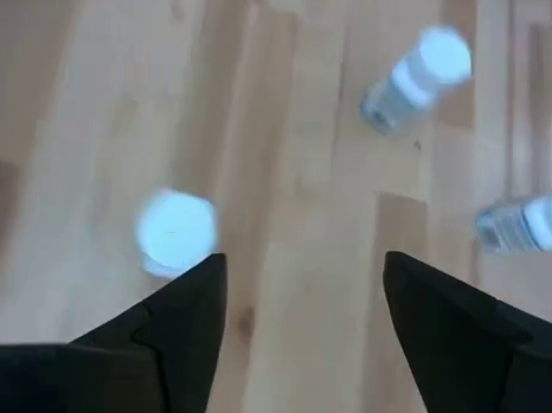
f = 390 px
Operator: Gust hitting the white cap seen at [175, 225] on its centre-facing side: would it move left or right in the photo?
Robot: left
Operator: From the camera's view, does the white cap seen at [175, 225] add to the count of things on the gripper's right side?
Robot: no
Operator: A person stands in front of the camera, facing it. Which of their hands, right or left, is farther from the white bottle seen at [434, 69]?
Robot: right
